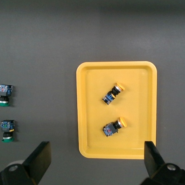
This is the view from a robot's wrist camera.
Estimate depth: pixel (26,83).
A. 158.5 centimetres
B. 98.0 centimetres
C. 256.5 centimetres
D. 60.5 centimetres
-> D
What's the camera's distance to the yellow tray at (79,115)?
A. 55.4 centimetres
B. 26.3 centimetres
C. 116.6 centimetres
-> A
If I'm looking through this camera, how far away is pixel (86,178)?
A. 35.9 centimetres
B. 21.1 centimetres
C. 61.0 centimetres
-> C
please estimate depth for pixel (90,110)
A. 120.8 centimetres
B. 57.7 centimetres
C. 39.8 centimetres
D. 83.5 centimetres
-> B
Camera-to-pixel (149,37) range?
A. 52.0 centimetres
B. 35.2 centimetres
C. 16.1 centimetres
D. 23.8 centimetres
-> A
